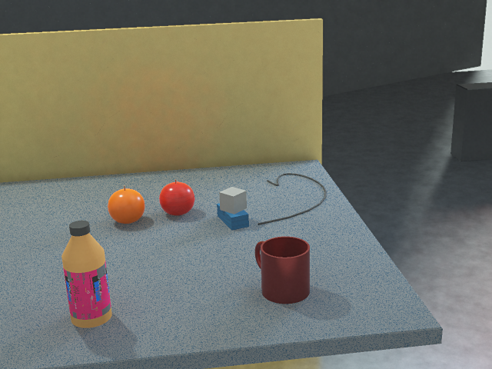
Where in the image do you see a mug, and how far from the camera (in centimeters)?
(284, 272), 104.1 centimeters

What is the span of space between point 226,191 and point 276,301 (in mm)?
356

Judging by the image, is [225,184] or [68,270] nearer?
[68,270]

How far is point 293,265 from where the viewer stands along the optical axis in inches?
40.88

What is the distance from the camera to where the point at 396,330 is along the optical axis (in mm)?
979

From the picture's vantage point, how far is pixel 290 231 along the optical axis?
1.322 metres

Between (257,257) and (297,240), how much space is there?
0.271ft

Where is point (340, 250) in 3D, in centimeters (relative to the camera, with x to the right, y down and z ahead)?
(18.1, 12.5, 123.7)

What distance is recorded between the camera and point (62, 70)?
5.187 feet

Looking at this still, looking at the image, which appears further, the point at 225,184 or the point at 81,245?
the point at 225,184

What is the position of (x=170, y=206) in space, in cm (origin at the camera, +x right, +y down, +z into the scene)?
(-16.1, 4.7, 138.4)

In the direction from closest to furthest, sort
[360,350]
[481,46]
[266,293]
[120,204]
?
[360,350] → [266,293] → [120,204] → [481,46]

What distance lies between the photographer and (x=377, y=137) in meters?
4.050

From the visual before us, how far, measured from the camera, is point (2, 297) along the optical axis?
43.71 inches

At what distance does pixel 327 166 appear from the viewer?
3.565 m

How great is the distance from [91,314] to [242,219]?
0.426m

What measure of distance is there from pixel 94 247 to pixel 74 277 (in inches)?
2.13

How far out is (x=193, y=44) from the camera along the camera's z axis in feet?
5.248
